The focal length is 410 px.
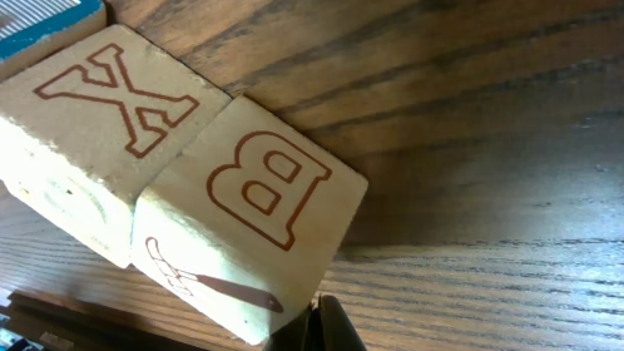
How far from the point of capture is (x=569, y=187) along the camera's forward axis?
6.3 cm

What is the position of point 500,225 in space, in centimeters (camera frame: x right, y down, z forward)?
(3.4, 0.9, 7.4)

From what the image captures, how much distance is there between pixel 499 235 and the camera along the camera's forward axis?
7.5cm

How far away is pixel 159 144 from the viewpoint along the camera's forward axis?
0.071 metres

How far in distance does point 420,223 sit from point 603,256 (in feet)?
0.102

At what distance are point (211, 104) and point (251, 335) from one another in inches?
1.75

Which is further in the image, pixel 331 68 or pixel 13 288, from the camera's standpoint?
pixel 13 288

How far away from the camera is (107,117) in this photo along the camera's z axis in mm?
70

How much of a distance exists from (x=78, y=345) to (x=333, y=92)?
0.275m

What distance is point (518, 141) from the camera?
0.201ft

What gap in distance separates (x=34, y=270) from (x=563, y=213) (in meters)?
0.317

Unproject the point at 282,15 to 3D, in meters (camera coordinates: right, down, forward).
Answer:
(-0.005, -0.026, 0.064)

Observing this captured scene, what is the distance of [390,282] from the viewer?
0.332 feet

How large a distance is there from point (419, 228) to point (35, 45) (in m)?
0.078

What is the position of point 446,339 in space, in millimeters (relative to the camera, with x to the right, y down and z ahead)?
(35, 43, 107)

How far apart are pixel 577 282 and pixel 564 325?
15 millimetres

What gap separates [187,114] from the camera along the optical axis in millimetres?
75

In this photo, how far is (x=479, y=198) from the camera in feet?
0.236

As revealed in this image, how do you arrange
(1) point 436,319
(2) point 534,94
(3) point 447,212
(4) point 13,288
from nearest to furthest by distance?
(2) point 534,94, (3) point 447,212, (1) point 436,319, (4) point 13,288

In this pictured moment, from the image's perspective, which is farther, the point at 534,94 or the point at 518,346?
the point at 518,346

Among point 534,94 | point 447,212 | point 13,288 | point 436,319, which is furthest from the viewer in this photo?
point 13,288

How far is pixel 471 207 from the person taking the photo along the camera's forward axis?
2.91 inches

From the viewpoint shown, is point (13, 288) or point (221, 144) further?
point (13, 288)
